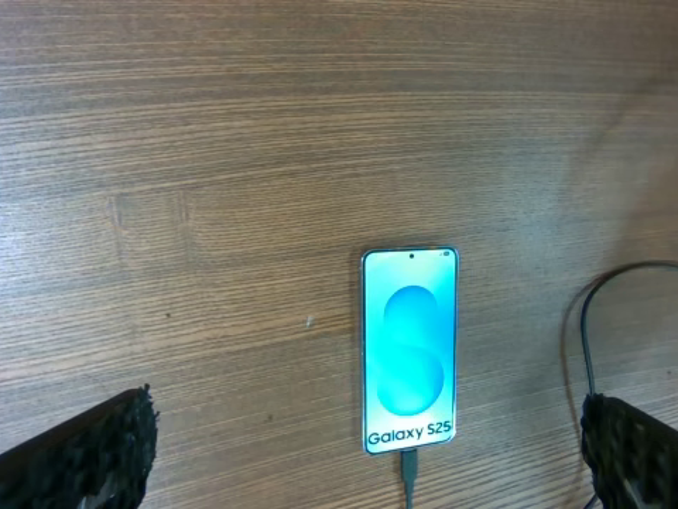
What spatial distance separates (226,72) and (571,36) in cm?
25.2

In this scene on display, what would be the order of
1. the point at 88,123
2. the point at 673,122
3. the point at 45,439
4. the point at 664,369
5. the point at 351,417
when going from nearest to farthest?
the point at 45,439 < the point at 88,123 < the point at 351,417 < the point at 673,122 < the point at 664,369

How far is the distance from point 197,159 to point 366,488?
25.5 centimetres

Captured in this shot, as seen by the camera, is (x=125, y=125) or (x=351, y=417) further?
(x=351, y=417)

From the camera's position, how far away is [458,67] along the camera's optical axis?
31.0 cm

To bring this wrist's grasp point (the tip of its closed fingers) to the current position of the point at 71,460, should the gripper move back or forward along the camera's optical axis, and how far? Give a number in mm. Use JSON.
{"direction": "back", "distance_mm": 21}

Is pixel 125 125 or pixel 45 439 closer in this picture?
pixel 45 439

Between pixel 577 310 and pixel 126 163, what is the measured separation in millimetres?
341

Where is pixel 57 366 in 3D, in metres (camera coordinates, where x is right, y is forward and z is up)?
(-0.160, 0.274, -0.064)

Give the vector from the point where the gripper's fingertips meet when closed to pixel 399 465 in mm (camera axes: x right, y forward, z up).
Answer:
(37, 240, -122)

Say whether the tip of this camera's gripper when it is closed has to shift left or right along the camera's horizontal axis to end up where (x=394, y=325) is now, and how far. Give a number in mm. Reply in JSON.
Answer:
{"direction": "right", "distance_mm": 31}

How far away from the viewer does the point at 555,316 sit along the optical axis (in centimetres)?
35.4

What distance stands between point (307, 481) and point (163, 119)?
25.2 cm

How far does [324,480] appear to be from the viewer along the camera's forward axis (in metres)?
0.321

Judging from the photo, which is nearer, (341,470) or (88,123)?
(88,123)

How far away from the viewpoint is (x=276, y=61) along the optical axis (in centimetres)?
28.2

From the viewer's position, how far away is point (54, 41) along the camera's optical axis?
25.5 cm

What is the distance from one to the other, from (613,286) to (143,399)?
1.251ft

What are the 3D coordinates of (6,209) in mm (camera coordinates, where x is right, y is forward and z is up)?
(-178, 259, 24)

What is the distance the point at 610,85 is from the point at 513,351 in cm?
22.2

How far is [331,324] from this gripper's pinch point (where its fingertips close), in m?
0.215

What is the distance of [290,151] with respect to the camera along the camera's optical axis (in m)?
0.290

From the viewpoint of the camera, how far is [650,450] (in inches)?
2.86

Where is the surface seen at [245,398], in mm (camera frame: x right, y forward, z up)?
(-60, 301, -93)

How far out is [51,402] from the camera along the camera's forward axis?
0.275 m

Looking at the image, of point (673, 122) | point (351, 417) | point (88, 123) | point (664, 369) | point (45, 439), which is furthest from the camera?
point (664, 369)

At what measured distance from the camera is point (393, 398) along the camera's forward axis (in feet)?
1.040
